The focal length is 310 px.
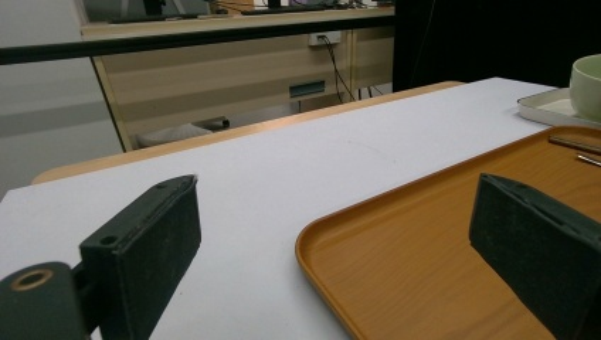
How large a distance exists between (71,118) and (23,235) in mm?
1080

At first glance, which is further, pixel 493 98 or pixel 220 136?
pixel 493 98

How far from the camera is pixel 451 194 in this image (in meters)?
0.258

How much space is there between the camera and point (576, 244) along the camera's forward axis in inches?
2.45

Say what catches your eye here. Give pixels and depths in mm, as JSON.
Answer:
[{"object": "large brown wooden tray", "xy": [424, 248], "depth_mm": 205}]

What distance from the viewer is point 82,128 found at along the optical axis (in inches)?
44.61

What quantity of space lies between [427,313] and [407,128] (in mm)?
289

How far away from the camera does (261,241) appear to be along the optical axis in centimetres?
22.4

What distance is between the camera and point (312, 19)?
119.2 centimetres

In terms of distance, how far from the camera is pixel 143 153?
0.414m

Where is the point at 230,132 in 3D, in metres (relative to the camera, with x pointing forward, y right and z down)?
(0.473, -0.107, -0.057)

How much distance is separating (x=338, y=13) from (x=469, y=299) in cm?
134.4

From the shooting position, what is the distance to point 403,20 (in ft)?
4.315

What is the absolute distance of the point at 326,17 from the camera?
120.9 cm

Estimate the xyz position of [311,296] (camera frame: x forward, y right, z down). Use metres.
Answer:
(0.178, 0.007, 0.074)

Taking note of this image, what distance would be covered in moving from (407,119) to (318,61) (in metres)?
1.189

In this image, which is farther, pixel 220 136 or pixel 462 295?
pixel 220 136

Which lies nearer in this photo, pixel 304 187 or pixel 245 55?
pixel 304 187
